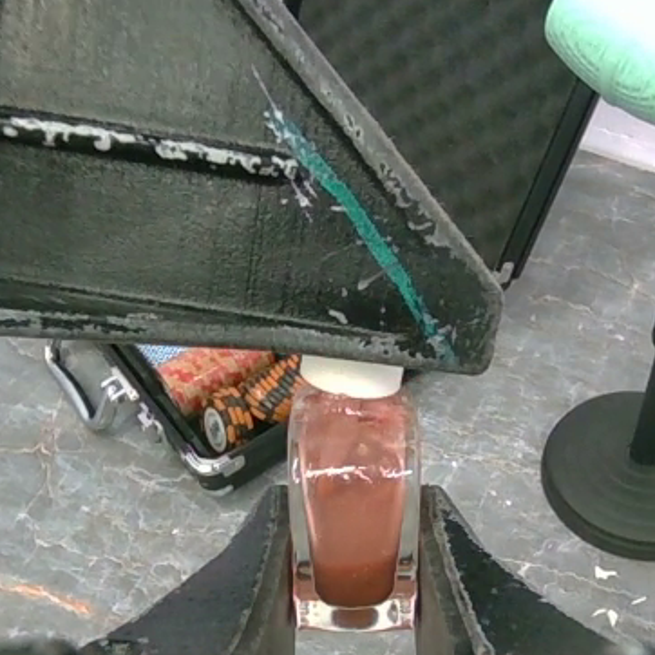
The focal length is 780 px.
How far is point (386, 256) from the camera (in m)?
0.102
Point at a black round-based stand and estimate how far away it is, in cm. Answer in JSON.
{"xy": [652, 511], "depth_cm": 41.5}
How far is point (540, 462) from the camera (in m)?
0.464
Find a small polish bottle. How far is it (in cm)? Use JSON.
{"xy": [353, 442], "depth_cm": 12.0}
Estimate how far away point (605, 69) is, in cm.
28.6
